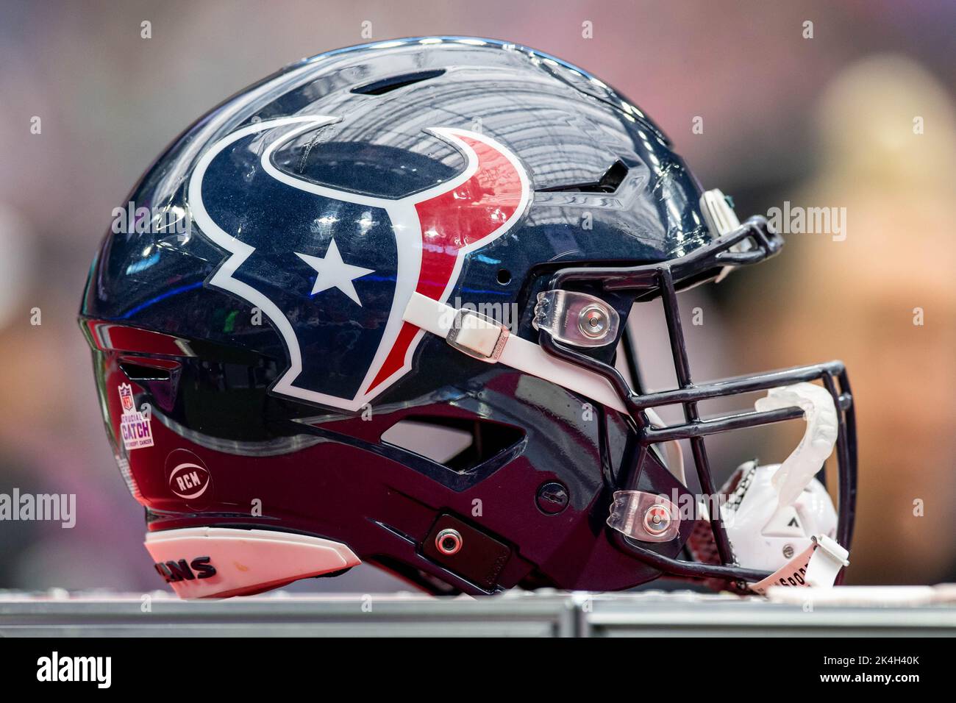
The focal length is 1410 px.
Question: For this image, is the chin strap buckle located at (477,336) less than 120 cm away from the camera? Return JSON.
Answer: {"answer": true}

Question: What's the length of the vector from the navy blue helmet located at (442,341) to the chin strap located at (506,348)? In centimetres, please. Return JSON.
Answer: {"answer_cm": 2.9}

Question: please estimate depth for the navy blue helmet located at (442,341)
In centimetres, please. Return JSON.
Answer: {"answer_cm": 62.8}

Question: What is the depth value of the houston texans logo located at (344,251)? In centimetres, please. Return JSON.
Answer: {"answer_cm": 62.3}

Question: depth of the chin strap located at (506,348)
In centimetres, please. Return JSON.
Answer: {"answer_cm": 63.2}

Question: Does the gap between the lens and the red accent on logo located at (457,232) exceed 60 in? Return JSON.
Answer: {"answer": false}

